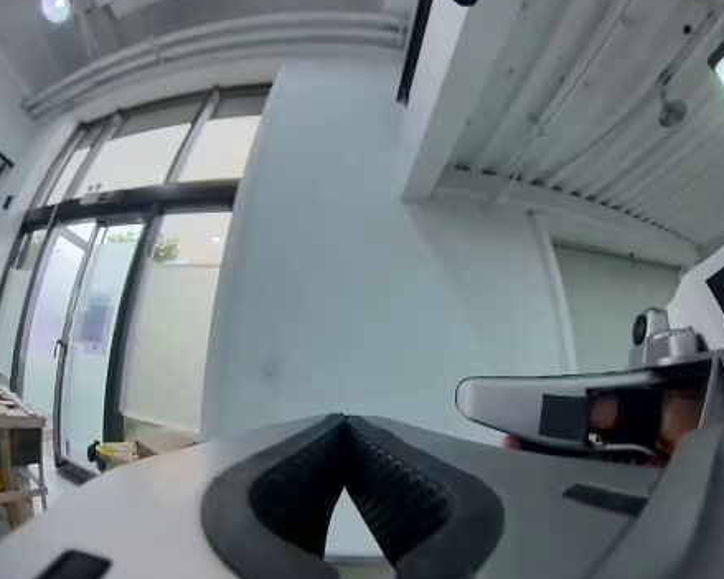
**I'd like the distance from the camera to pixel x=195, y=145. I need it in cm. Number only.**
214.6

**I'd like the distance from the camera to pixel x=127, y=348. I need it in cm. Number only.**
145.6

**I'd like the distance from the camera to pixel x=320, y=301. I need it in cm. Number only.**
141.3

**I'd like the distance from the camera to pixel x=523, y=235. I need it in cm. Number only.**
180.1

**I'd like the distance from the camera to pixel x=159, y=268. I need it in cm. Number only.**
169.5

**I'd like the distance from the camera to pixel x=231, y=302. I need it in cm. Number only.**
134.2

